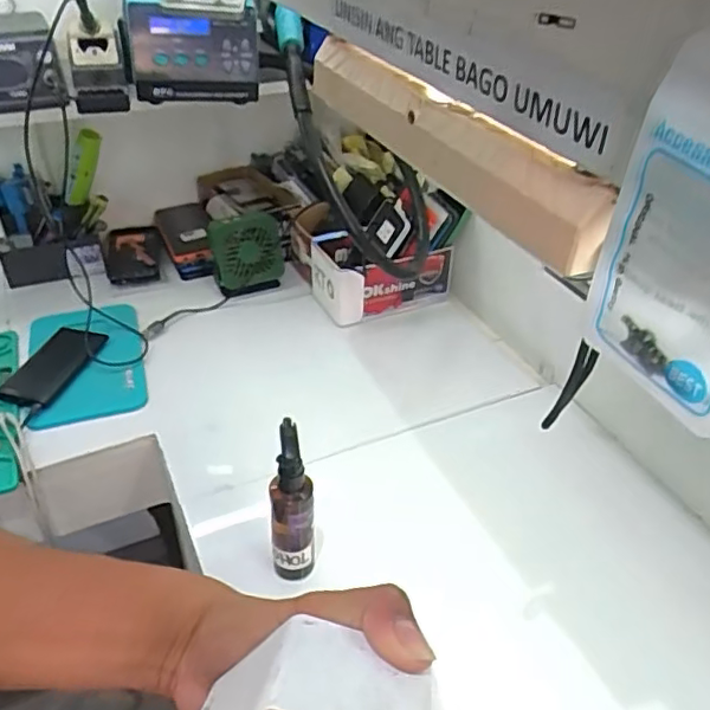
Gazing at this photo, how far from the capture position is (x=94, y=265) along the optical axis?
3.298 feet

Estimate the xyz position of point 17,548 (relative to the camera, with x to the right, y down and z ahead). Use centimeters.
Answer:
(-16.8, 9.6, 33.2)

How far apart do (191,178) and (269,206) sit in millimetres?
229

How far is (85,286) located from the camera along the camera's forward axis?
0.942 metres

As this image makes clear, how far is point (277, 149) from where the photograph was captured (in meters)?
1.050

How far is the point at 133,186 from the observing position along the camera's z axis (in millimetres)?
1271

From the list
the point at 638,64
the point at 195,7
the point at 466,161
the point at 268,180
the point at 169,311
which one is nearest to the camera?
the point at 638,64

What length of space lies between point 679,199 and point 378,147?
2.583ft

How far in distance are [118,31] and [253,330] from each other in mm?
400

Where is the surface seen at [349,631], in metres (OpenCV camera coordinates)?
(-0.002, 0.114, 0.276)

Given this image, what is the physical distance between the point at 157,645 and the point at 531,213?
0.271 metres

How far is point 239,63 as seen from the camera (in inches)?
30.30

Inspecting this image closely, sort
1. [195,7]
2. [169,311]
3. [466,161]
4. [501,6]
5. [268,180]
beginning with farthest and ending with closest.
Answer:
[268,180] > [169,311] > [195,7] > [466,161] > [501,6]

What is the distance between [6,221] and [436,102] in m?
0.774

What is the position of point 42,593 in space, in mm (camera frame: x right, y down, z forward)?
(-149, 114, 319)

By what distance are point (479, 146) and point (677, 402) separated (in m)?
0.162

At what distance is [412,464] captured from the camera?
769mm

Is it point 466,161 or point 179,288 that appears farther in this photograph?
point 179,288

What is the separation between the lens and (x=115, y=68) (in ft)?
2.469

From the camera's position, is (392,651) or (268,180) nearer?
(392,651)

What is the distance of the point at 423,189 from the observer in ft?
3.093

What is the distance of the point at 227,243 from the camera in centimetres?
93.9

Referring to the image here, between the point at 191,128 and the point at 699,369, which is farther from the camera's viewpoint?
the point at 191,128
